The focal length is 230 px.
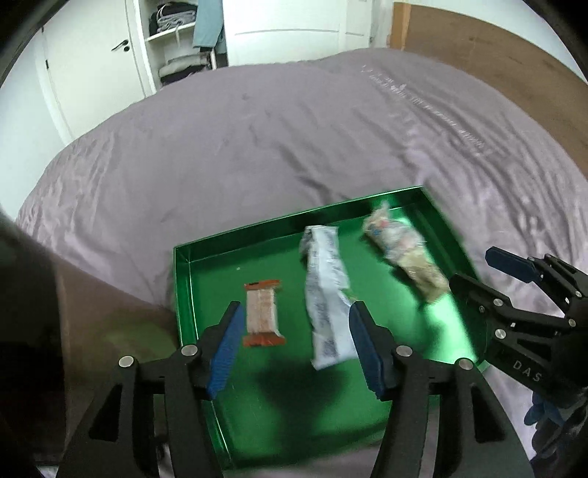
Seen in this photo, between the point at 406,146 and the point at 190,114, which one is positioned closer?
the point at 406,146

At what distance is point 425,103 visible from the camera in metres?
0.443

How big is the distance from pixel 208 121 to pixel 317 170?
0.282 m

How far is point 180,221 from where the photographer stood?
0.845ft

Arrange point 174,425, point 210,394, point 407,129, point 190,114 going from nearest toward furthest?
1. point 174,425
2. point 210,394
3. point 407,129
4. point 190,114

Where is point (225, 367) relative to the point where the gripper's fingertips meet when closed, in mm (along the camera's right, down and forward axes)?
(-26, 11, -53)

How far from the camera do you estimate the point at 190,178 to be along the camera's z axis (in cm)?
29.6

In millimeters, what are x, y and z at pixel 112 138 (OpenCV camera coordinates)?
(-523, -319, 441)

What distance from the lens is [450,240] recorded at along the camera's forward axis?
0.220 metres

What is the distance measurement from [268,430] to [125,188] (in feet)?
1.316

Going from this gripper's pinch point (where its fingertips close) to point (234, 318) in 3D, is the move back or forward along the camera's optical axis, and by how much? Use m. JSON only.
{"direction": "back", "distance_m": 0.032}

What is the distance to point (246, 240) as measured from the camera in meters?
0.239

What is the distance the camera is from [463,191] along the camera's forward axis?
0.276 metres

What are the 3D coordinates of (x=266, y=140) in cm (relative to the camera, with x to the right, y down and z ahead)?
(-4.3, -17.6, 33.5)

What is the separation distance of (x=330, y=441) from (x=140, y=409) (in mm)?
171

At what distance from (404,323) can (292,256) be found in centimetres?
13.5

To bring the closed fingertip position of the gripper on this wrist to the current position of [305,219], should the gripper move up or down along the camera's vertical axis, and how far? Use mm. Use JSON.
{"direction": "up", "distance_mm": 66}

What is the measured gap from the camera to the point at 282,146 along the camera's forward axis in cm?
32.3

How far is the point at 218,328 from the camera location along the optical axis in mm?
88

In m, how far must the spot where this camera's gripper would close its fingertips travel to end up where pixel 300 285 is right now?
0.092

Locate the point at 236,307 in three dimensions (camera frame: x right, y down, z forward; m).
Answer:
(-0.028, 0.028, 0.105)

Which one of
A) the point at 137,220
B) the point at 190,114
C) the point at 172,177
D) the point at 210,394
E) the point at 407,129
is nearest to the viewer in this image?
the point at 210,394

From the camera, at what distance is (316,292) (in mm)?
190

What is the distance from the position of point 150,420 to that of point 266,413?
14.1 cm

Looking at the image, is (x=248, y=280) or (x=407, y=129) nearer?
(x=248, y=280)

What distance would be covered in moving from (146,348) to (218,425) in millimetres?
98

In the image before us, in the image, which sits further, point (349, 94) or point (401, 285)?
point (349, 94)
